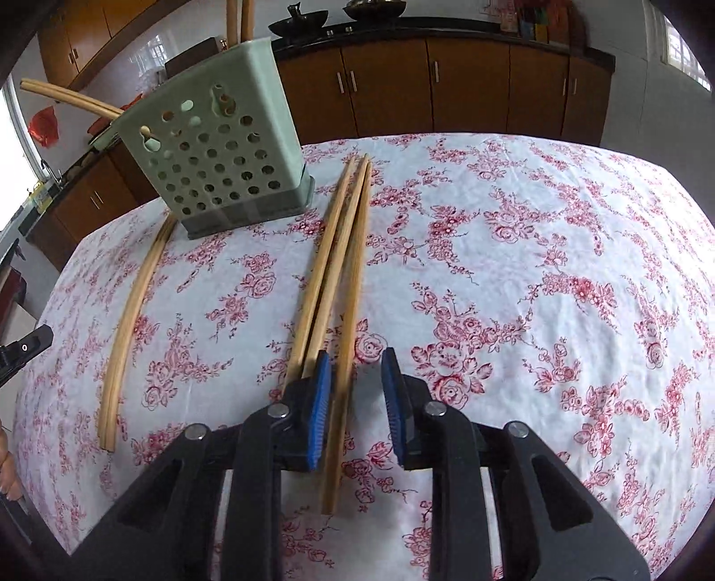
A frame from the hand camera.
the pale green perforated utensil holder at <224, 148> z-depth: 15.8 cm
the point at <199, 320> z-depth: 16.3 cm
the point at <540, 413> z-depth: 9.7 cm
the point at <202, 404> z-depth: 12.7 cm
the point at <233, 284> z-depth: 17.7 cm
the point at <379, 522> z-depth: 8.4 cm
camera range to the point at <419, 268>: 15.9 cm
the point at <426, 256> depth value: 16.4 cm
